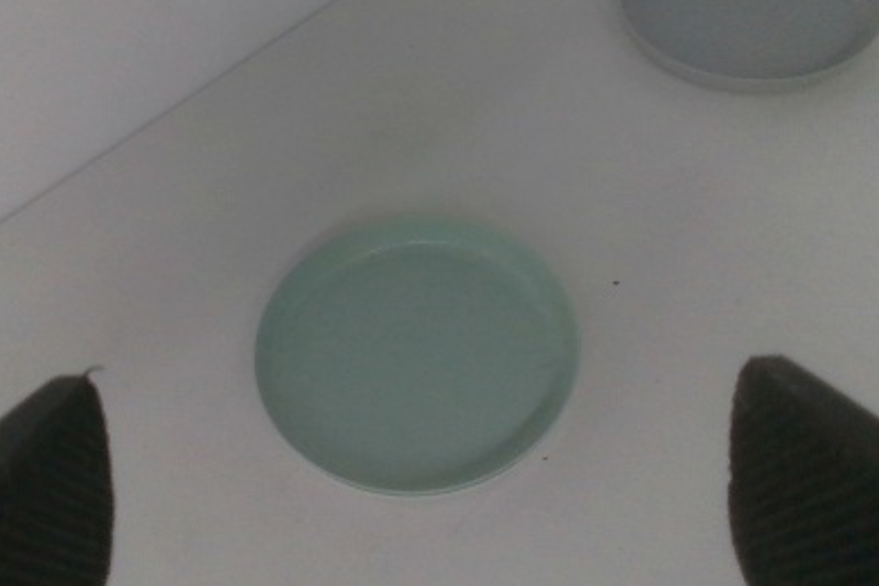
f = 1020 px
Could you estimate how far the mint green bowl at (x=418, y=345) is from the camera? 60.5 centimetres.
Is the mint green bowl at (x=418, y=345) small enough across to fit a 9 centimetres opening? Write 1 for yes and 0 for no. 0
